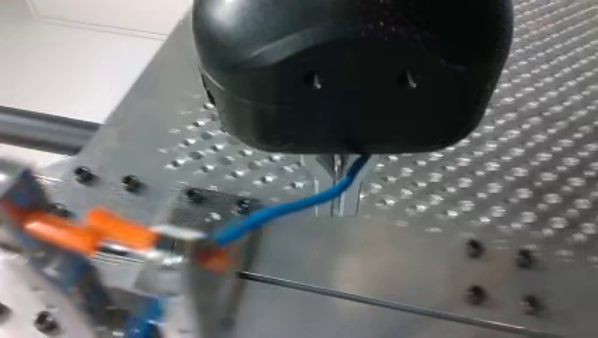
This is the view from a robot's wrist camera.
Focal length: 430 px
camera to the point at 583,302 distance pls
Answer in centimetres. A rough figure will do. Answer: 24 centimeters
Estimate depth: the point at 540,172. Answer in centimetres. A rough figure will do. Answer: 30 centimeters
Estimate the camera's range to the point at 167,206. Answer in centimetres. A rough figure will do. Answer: 26 centimeters
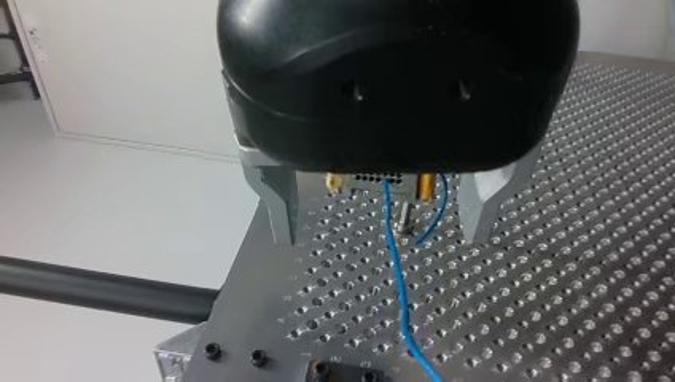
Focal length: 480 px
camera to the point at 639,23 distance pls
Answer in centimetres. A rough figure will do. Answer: 115 centimeters
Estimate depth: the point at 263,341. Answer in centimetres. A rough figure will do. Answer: 33 centimeters
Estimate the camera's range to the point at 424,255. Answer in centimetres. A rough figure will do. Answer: 41 centimeters
